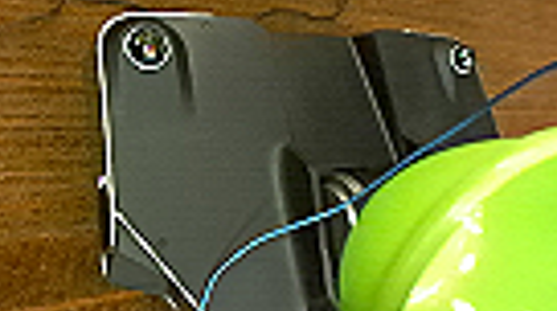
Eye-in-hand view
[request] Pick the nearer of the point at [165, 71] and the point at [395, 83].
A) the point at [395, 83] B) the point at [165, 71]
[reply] B
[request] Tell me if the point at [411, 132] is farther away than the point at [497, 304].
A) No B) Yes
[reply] B
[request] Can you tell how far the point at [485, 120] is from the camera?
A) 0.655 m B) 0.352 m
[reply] A
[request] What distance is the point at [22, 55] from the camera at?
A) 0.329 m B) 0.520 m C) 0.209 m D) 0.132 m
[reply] B
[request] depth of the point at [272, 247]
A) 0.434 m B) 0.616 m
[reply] A
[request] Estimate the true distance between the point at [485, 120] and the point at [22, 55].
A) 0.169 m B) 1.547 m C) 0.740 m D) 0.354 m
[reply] C
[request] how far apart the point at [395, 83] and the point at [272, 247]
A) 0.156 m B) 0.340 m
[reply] B
